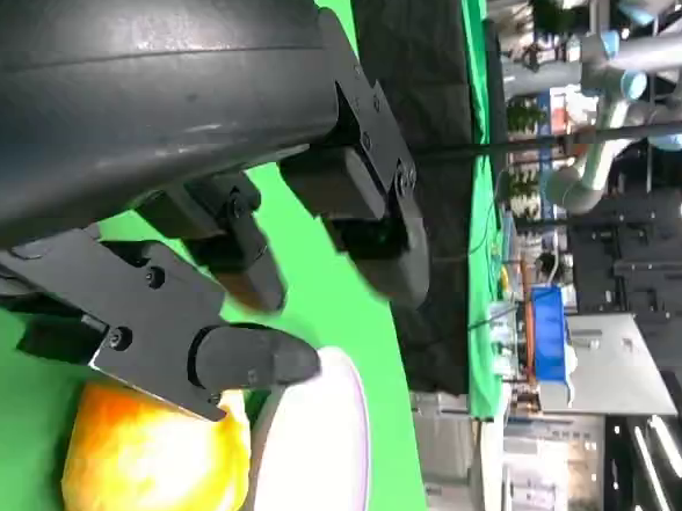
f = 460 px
Can you tell how far the plate at (319, 442) is from the camera? Measure in cm. Format: JSON Answer: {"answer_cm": 37}
Depth to point (612, 240), please. Measure in cm. Format: JSON Answer: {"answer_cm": 238}
Camera distance of point (659, 304)? Measure in cm. Format: JSON Answer: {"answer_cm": 217}
At what distance from the camera does point (672, 110) appear? Measure in cm. Format: JSON Answer: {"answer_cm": 146}
Tell me the distance from the viewpoint to point (414, 92). Measure in cm. Format: JSON Answer: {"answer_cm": 90}
At what distance from the camera does point (442, 267) appear? Measure in cm. Format: JSON Answer: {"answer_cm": 103}
